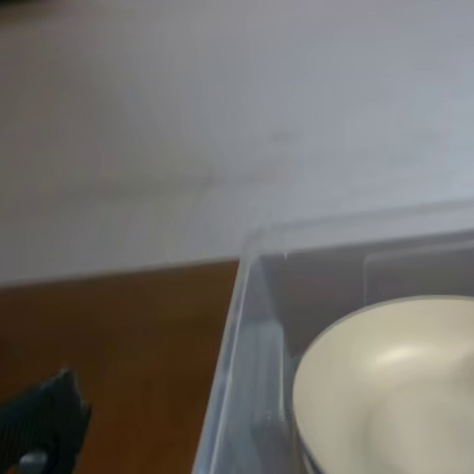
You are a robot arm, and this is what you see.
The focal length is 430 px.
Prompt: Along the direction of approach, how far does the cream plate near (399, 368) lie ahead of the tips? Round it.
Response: 18 centimetres

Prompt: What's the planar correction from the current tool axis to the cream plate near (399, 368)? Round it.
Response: Right: 8 centimetres, down: 16 centimetres

